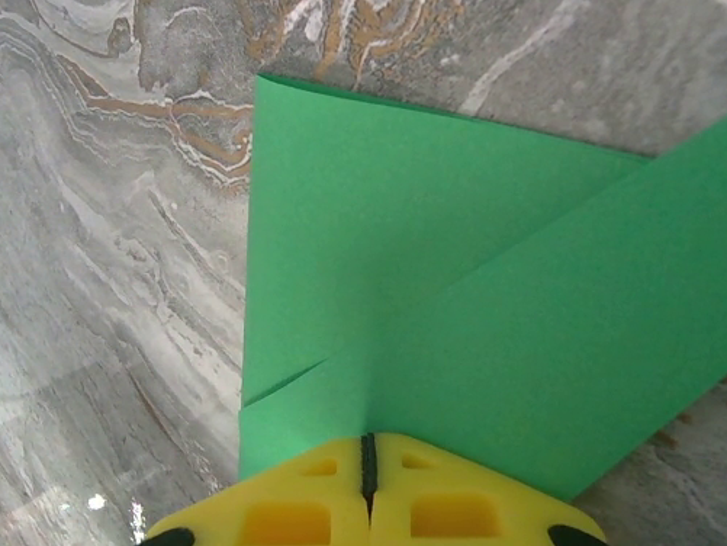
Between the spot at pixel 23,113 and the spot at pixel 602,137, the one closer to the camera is the spot at pixel 602,137.
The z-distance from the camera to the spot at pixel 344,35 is 0.08 meters.
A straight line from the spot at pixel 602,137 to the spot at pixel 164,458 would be 0.14 meters long.
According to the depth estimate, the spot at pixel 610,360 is 0.07 meters from the camera.
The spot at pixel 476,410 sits 0.08 meters from the camera.
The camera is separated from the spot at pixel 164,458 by 0.15 meters.
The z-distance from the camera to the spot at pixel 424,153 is 0.07 meters.
